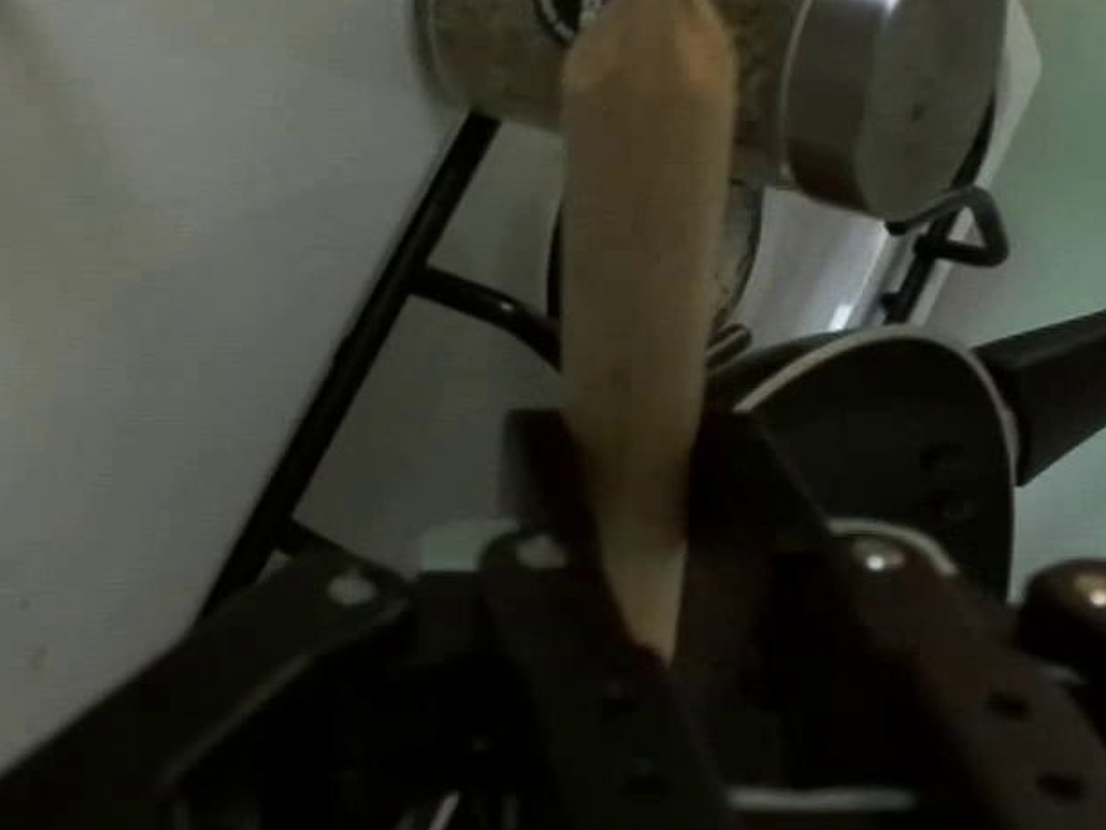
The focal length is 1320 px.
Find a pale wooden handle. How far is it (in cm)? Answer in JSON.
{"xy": [648, 60], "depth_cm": 12.4}
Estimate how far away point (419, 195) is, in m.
0.26
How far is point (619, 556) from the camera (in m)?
0.17
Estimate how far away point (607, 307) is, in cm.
14.2
